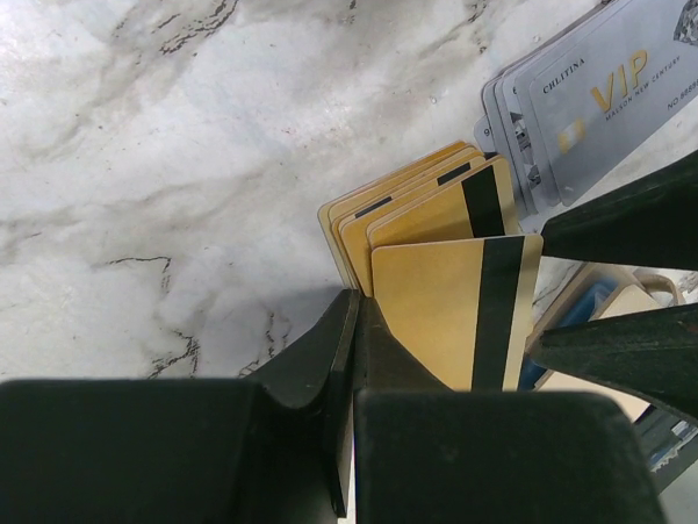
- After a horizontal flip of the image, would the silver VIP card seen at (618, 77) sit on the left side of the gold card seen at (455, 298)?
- yes
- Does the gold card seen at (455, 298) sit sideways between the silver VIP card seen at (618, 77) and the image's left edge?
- yes
